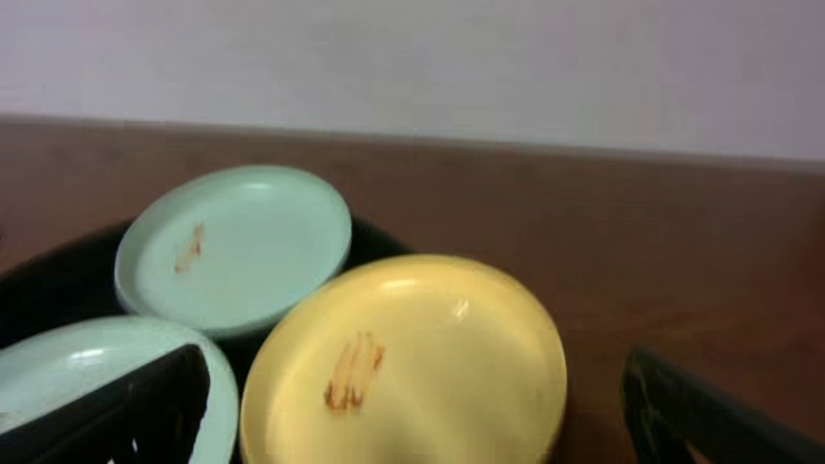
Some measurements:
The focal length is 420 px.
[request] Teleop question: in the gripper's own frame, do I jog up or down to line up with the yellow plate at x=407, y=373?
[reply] down
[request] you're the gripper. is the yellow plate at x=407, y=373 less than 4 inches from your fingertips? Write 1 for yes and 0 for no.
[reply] 0
